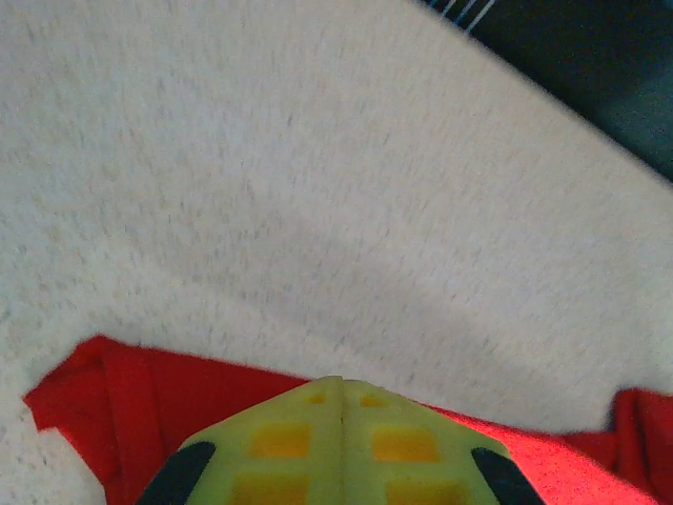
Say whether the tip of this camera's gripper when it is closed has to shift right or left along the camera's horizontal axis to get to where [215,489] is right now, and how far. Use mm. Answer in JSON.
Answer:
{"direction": "left", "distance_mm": 18}

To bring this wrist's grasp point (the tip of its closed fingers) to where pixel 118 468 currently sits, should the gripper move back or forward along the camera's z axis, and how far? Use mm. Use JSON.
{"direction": "forward", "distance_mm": 128}

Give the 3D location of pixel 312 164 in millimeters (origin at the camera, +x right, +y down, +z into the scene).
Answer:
(-20, -73, 342)

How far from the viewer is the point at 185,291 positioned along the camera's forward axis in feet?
0.889

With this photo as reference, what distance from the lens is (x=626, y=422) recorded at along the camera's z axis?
0.390 m

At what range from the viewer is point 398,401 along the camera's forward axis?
7.8 centimetres

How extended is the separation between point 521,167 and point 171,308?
15.19 inches

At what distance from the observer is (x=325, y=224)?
1.080 ft

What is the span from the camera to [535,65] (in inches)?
20.24

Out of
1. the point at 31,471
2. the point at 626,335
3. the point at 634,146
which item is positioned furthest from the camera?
the point at 634,146

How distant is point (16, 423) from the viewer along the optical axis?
0.216 metres

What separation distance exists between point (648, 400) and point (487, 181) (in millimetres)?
265

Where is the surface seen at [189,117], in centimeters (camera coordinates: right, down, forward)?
(-11.2, -10.3, 31.1)

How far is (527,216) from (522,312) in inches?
4.28

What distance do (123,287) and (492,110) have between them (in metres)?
0.416

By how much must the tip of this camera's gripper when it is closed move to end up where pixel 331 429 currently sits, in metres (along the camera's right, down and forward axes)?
(-0.002, -0.005, -0.025)

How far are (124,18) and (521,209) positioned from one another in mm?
401

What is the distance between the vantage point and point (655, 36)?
0.446 metres

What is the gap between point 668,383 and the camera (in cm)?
43.9

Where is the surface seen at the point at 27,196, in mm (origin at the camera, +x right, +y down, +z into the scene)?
(-191, -34, 251)

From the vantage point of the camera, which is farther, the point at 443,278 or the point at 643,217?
the point at 643,217

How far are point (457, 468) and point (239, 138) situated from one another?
1.000 ft

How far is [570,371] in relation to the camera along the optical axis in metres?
0.387

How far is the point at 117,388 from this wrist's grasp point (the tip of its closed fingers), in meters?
0.190

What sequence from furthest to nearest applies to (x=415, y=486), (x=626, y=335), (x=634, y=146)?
(x=634, y=146), (x=626, y=335), (x=415, y=486)

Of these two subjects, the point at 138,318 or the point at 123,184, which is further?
the point at 123,184

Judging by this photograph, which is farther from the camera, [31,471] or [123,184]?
[123,184]
